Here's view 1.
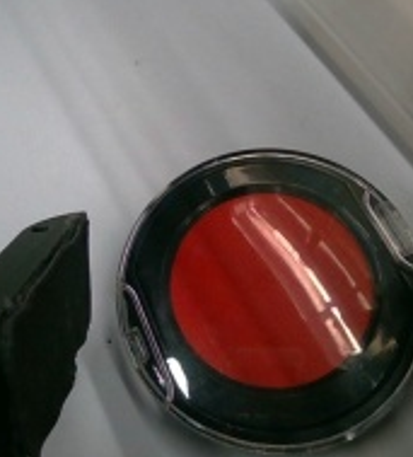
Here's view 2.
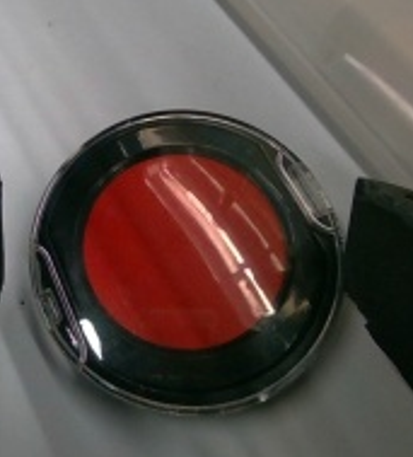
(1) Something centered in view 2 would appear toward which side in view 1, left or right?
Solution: right
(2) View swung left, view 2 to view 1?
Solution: yes
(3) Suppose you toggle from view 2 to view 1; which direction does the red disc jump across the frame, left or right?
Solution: right
